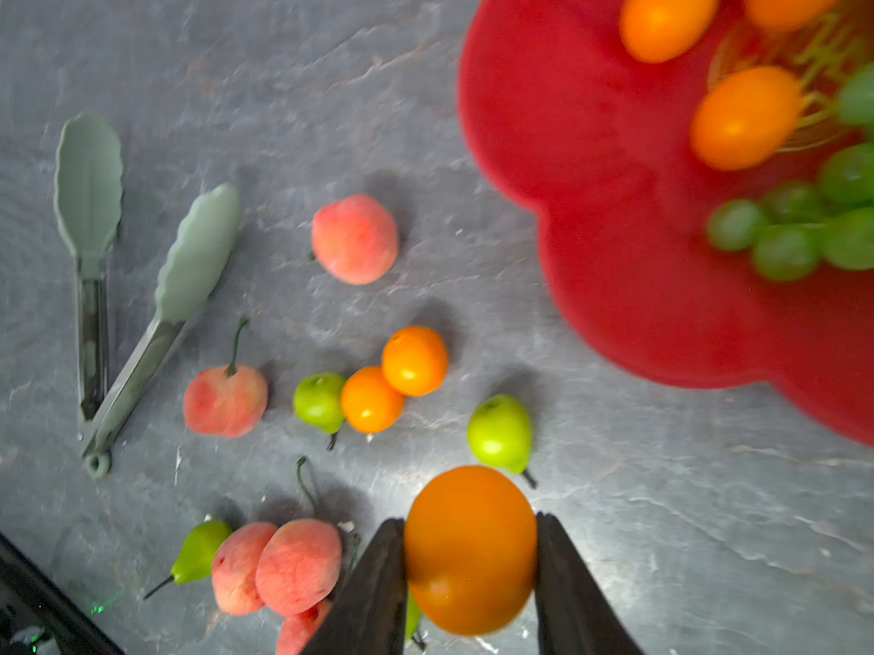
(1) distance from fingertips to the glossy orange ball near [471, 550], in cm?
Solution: 1.9 centimetres
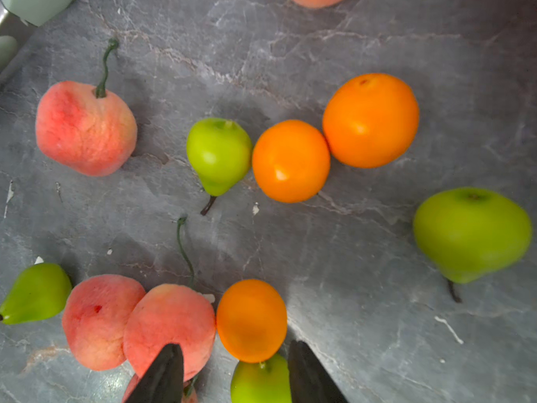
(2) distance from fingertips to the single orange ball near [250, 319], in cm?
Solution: 2.0 centimetres
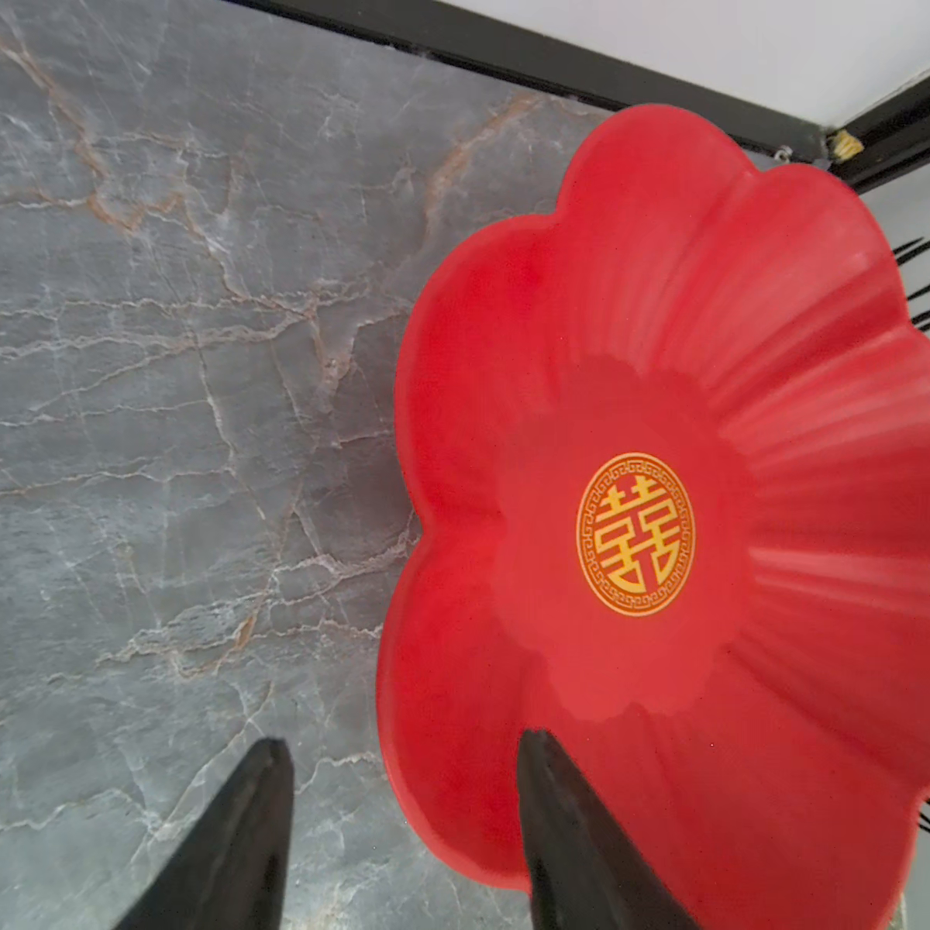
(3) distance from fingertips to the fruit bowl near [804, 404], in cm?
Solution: 22.0 centimetres
